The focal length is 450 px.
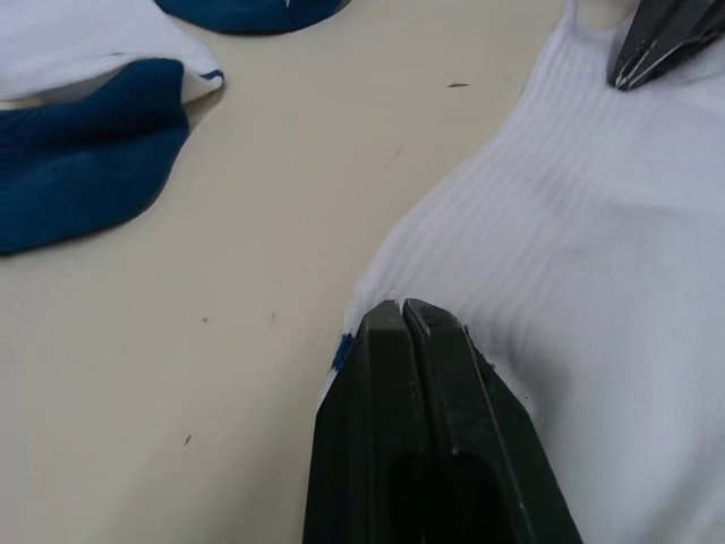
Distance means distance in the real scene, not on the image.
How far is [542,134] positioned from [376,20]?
113mm

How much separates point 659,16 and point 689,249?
9.5cm

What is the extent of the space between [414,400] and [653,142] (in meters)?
0.122

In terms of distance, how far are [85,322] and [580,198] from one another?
0.132 m

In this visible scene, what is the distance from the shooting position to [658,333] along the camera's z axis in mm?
90

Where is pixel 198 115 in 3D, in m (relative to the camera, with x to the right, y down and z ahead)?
(-0.062, -0.060, 0.171)

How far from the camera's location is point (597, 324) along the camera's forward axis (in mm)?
92

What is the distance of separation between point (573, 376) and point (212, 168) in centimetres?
12.4

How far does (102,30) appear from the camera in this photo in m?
0.212

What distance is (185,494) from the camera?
8.7 cm

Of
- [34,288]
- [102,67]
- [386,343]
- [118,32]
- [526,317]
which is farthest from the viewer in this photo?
[118,32]

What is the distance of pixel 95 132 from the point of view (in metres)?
0.149

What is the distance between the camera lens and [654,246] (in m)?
0.104

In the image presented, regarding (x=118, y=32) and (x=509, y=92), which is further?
(x=118, y=32)

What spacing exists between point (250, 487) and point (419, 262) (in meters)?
0.059

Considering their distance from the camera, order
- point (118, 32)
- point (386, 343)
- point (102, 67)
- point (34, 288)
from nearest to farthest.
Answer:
point (386, 343) < point (34, 288) < point (102, 67) < point (118, 32)

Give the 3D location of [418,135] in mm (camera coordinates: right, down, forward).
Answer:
(19, -45, 150)

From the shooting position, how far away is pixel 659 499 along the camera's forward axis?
0.073 metres

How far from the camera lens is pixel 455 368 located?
0.067 meters

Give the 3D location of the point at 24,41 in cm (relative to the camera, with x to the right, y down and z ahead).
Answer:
(-15.9, -10.9, 21.2)

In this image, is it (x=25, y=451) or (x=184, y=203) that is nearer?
(x=25, y=451)

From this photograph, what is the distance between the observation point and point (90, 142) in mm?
150

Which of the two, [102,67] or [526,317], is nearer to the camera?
[526,317]
